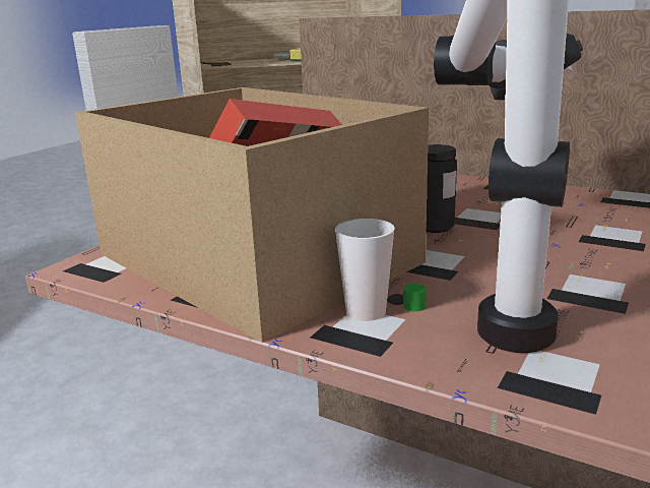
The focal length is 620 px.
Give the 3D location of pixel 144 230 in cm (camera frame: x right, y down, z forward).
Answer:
(-24.2, -1.8, 83.6)

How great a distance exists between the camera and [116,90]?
227.9 cm

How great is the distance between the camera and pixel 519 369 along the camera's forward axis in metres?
0.631

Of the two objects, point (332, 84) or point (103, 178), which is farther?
point (332, 84)

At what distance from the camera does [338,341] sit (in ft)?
2.287

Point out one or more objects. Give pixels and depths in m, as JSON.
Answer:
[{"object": "jar", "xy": [441, 188], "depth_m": 0.969}, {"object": "cylinder", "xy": [414, 297], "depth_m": 0.748}, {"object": "cup", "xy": [365, 265], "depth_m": 0.704}]

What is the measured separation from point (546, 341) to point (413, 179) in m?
0.279

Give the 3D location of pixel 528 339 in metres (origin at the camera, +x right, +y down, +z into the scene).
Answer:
(0.212, 0.099, 0.648)

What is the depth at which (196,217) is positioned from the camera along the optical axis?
0.727 metres

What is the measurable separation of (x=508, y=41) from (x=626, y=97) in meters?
0.710

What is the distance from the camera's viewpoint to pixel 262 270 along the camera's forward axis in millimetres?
675

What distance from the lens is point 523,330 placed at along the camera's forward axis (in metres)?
0.645

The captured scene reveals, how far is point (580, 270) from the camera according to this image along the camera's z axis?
846 millimetres

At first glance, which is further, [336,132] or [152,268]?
[152,268]

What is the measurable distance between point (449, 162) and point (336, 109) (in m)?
0.194

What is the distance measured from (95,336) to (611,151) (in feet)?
6.134

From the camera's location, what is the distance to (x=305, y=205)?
69.7 centimetres

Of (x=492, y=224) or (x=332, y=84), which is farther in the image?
(x=332, y=84)
